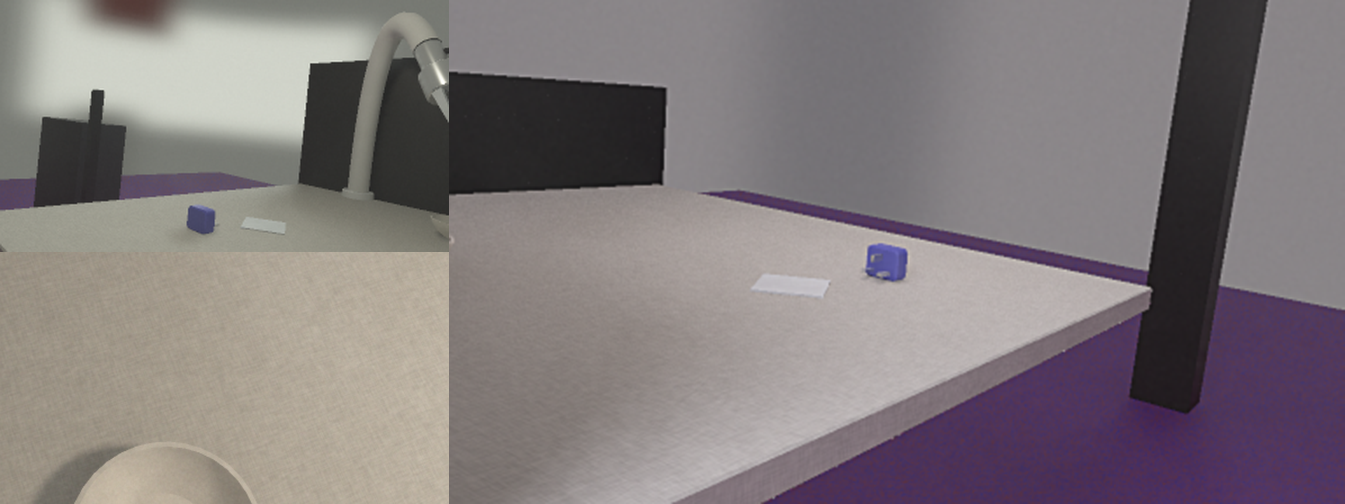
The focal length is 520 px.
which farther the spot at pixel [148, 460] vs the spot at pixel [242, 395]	spot at pixel [242, 395]
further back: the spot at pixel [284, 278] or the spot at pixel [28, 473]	spot at pixel [284, 278]
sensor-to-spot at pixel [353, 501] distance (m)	0.356
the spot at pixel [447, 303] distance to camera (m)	0.425
